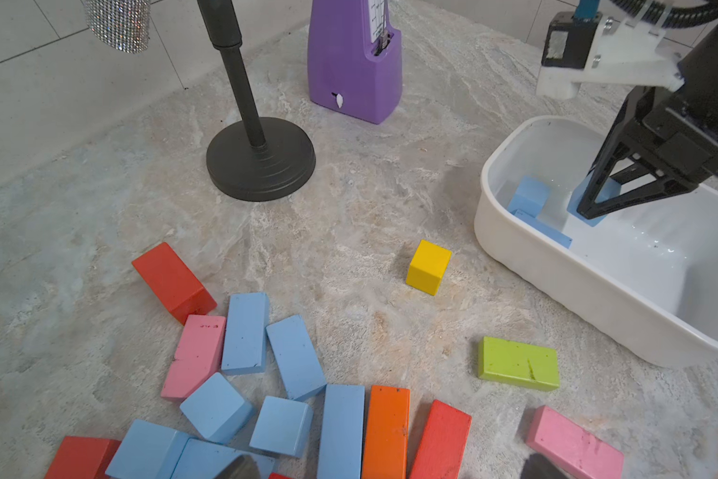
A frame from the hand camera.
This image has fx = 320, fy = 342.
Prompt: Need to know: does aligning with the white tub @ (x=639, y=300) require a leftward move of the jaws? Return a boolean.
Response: false

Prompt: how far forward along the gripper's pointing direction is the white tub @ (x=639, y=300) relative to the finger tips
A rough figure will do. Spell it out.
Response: thirteen centimetres

